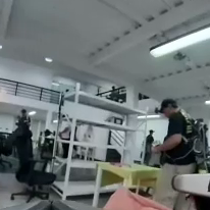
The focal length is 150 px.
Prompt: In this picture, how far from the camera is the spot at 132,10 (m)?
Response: 2.198

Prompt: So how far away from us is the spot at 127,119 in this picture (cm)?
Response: 423.1

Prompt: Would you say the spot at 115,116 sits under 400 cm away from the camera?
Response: Yes

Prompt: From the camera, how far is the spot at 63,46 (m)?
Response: 3.045

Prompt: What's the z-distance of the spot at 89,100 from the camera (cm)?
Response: 305.0

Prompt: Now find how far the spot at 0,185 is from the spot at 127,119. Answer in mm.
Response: 3369

